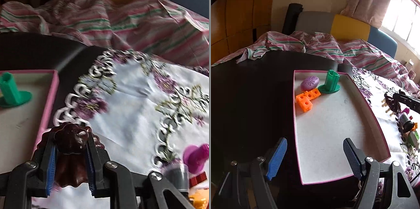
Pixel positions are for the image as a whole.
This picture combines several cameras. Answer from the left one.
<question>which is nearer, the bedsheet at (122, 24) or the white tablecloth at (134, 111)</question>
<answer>The white tablecloth.</answer>
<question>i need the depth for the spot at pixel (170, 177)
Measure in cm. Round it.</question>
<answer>About 18cm.</answer>
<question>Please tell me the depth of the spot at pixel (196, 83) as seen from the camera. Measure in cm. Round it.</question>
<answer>About 36cm.</answer>
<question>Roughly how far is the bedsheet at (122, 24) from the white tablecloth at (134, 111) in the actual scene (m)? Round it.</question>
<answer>About 0.45m.</answer>
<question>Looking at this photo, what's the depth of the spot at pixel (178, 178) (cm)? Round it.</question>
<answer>About 17cm.</answer>
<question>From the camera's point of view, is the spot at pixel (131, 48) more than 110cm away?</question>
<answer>No.</answer>
